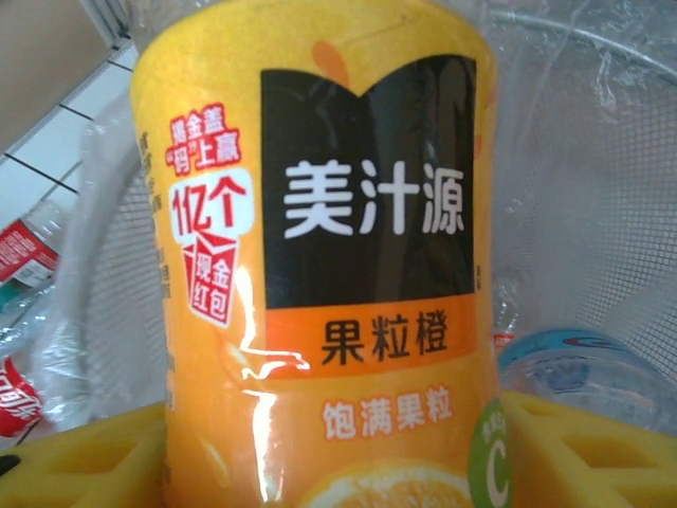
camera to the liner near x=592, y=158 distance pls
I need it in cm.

about 20.4 centimeters

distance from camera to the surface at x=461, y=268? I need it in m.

about 0.062 meters

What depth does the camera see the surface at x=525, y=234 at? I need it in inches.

about 10.3 inches

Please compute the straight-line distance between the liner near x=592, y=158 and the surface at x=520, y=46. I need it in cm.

about 6.5 centimeters

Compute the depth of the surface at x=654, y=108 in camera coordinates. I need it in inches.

about 6.8 inches

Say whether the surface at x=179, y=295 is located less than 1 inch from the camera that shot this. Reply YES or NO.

NO

